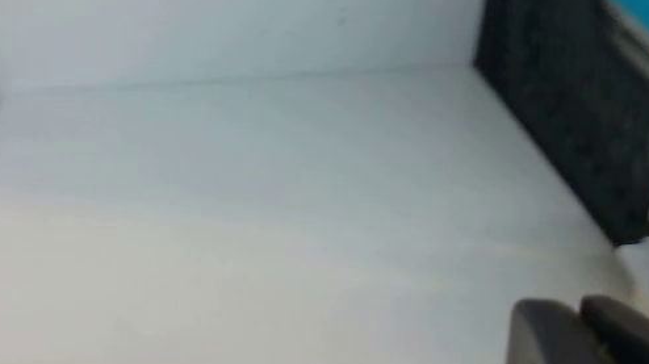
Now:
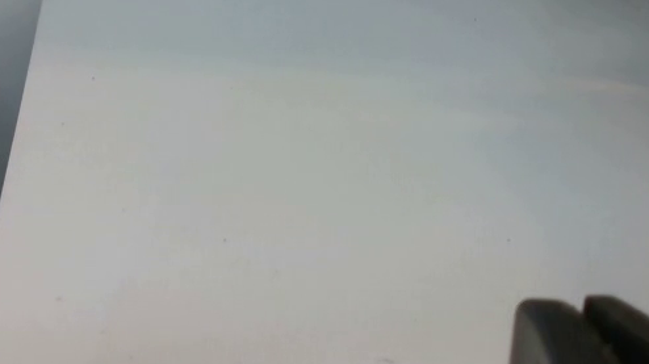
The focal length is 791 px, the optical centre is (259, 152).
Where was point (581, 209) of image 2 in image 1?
out of view
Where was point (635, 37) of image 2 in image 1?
[528, 196]
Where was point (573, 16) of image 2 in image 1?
[476, 172]
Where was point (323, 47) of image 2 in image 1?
[256, 195]
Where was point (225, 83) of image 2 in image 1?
[165, 230]
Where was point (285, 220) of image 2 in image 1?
out of view
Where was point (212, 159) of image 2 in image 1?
[151, 312]
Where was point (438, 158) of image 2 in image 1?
[353, 316]
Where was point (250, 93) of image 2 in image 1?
[188, 242]
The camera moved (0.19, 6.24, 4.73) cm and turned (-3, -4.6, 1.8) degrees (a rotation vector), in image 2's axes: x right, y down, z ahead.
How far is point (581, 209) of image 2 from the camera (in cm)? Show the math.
Match in image 1: out of view, so can't triangulate
Depth by eye: about 35.6 cm
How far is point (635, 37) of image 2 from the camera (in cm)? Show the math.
Match in image 1: (528, 196)
Lens distortion: small
Corrected for the turn = (528, 196) rotated by (3, 4.6, -1.8) degrees = (601, 146)
Shift in y = 146 - 37 = 109 px
Pixels from centre = 146 - 152 = -6 px
Depth = (focal length * move down - pixels from centre * move ahead) / shift = (791 * 6.24 - (-6) * 4.73) / 109 = (4935.84 - (-28.38)) / 109 = 4964.22 / 109 = 45.5 cm
